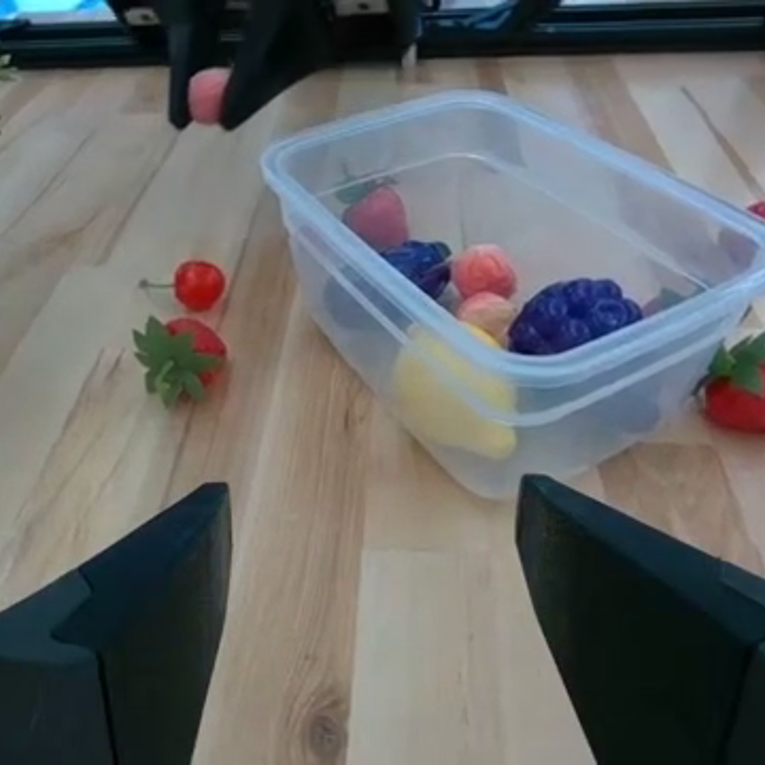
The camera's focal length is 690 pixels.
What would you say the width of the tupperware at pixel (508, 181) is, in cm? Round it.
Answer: I'd put it at 17 cm.
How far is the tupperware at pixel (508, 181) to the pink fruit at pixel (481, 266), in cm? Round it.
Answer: About 4 cm, straight-line.
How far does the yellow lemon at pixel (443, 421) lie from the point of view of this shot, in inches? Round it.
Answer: Around 9 in.
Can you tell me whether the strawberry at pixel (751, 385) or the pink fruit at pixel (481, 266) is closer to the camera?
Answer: The strawberry, I think.
